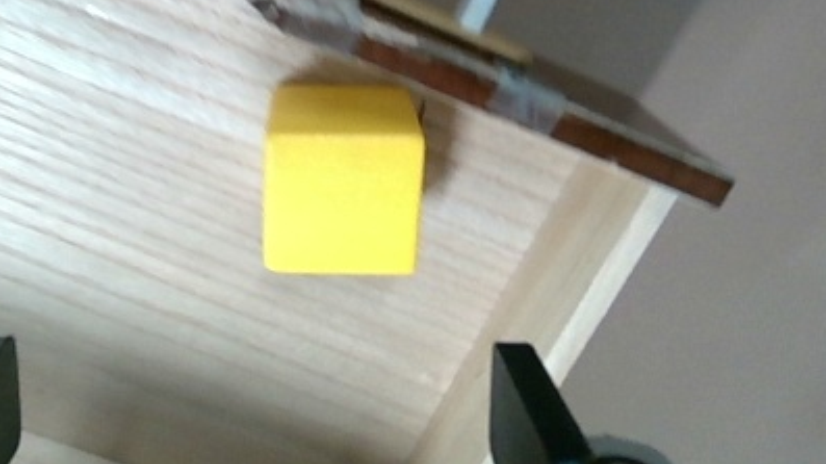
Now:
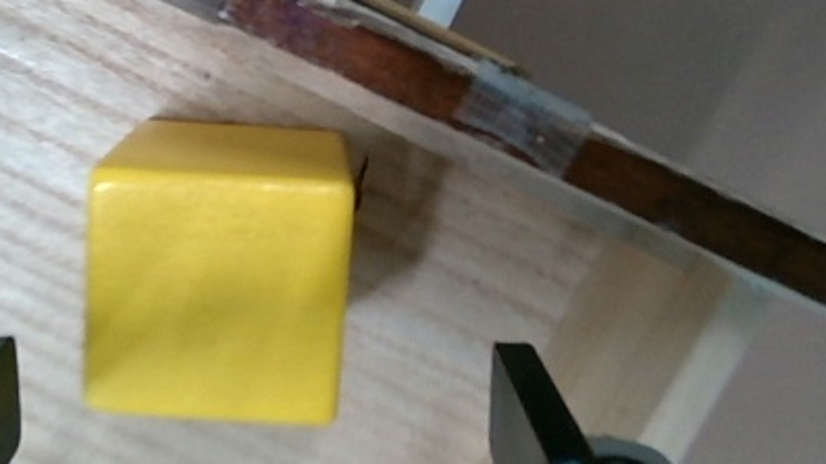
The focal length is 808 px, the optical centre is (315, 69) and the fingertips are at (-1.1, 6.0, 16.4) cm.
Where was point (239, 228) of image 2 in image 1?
[356, 165]
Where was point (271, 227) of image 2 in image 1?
[376, 164]
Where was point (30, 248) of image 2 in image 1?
[201, 170]
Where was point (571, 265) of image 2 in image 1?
[561, 166]
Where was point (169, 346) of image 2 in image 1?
[315, 235]
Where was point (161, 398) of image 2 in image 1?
[308, 264]
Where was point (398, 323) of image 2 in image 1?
[446, 207]
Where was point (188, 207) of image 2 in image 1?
[326, 154]
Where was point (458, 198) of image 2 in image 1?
[486, 126]
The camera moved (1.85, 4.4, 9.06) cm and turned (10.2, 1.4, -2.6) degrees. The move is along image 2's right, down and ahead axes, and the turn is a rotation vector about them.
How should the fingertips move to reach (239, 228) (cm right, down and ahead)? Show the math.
Match in image 1: (356, 165)
Lens distortion: small
Without the rotation = (356, 165) rotated by (-10.2, -1.4, 2.6) degrees = (329, 317)
Disparity in x = 329 - 239 = 90 px
Pixels from centre = 329 - 315 = 14 px
Depth = (focal length * move right - pixels from centre * move ahead) / disparity = (808 * 1.85 - 14 * 9.06) / 90 = (1494.8 - 126.84) / 90 = 1367.96 / 90 = 15.2 cm
Right of the camera = (x - centre x) * depth / focal length = (239 - 315) * 15.2 / 808 = -1.4 cm
Down from the camera = (y - centre y) * depth / focal length = (228 - 69) * 15.2 / 808 = 3.0 cm
From the fingertips = (right, down, depth) - fingertips = (-1.4, 3.0, 15.2) - (-1.1, 6.0, 16.4) = (-0.3, -3.0, -1.2) cm
Between the fingers? no
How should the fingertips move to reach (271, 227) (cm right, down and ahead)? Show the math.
Match in image 1: (376, 164)
Lens distortion: small
Without the rotation = (376, 164) rotated by (-10.2, -1.4, 2.6) degrees = (350, 317)
Disparity in y = 317 - 227 = 90 px
Pixels from centre = 317 - 69 = 248 px
Depth = (focal length * move down - pixels from centre * move ahead) / disparity = (808 * 4.4 - 248 * 9.06) / 90 = (3555.2 - 2246.88) / 90 = 1308.32 / 90 = 14.5 cm
Right of the camera = (x - centre x) * depth / focal length = (271 - 315) * 14.5 / 808 = -0.8 cm
Down from the camera = (y - centre y) * depth / focal length = (227 - 69) * 14.5 / 808 = 2.8 cm
From the fingertips = (right, down, depth) - fingertips = (-0.8, 2.8, 14.5) - (-1.1, 6.0, 16.4) = (0.3, -3.2, -1.9) cm
Between the fingers? no
